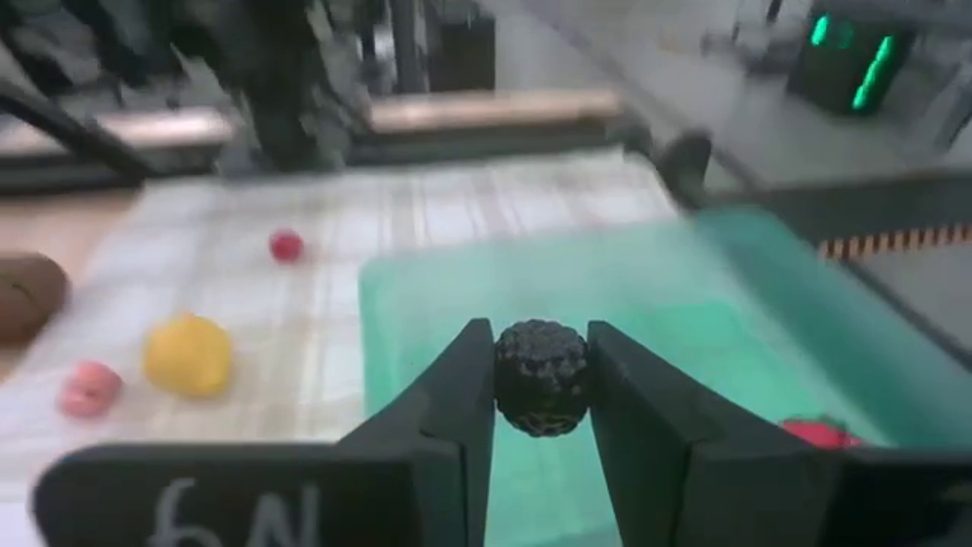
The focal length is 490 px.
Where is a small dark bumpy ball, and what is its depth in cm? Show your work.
Position in the image: (541, 348)
Edges: (542, 321), (542, 435)
Size in the image = 435 - 321 = 114 px
Actual size ≈ 2.3 cm
Depth = focal length × actual size / size in the image = 490 × 2.3 / 114 = 9.9 cm
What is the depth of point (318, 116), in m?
0.468
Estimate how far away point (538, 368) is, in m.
0.094
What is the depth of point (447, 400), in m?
0.070
